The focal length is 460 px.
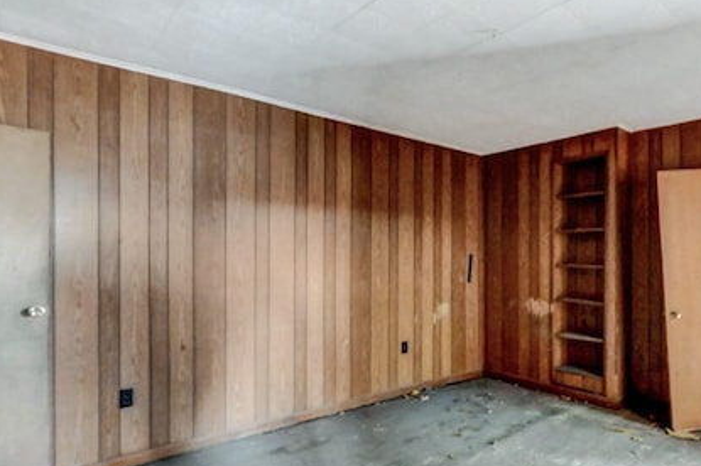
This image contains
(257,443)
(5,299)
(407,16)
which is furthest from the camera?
(257,443)

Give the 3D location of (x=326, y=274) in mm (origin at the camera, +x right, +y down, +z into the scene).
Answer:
(-161, 341, 3823)

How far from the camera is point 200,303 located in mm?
3255

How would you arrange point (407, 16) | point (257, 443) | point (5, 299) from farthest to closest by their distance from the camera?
point (257, 443)
point (5, 299)
point (407, 16)

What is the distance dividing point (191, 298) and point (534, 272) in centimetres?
310

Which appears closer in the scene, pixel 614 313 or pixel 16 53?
pixel 16 53

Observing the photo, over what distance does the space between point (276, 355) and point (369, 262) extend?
110 centimetres

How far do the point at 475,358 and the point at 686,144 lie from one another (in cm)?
289

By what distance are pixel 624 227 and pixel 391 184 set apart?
2.15m

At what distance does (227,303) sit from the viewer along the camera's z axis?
3352 mm

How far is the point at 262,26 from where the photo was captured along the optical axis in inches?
94.0

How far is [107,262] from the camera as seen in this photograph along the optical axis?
2.99 m

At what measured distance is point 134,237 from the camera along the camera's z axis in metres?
3.08

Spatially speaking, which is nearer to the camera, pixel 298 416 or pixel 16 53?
pixel 16 53

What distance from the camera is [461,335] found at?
4.69 m

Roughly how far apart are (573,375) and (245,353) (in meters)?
2.86

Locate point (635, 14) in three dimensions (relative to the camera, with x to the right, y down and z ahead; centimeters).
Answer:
(131, -101, 193)

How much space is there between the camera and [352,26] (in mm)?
2292

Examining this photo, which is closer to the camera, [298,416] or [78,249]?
[78,249]

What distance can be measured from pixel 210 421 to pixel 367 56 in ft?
8.39

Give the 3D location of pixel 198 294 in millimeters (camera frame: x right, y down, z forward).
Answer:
(-972, 414, 3254)

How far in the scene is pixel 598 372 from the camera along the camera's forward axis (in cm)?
388

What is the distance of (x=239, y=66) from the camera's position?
2.95 m
